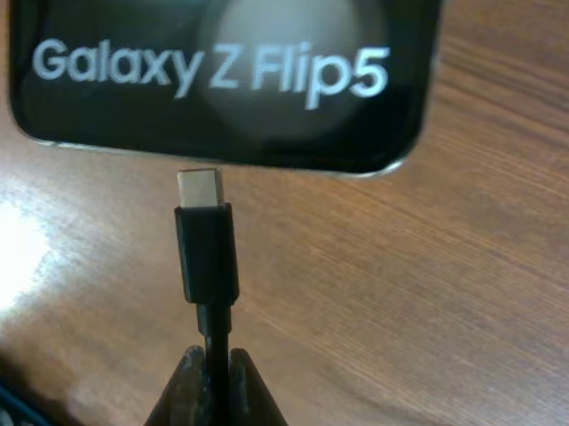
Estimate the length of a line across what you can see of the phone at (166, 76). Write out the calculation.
Real size ≈ 6.8 cm
Edge pixels: (9, 76), (430, 76)
Size in the image = 430 - 9 = 421 px
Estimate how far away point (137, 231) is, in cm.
31.5
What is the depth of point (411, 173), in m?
0.259
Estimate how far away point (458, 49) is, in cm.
25.3
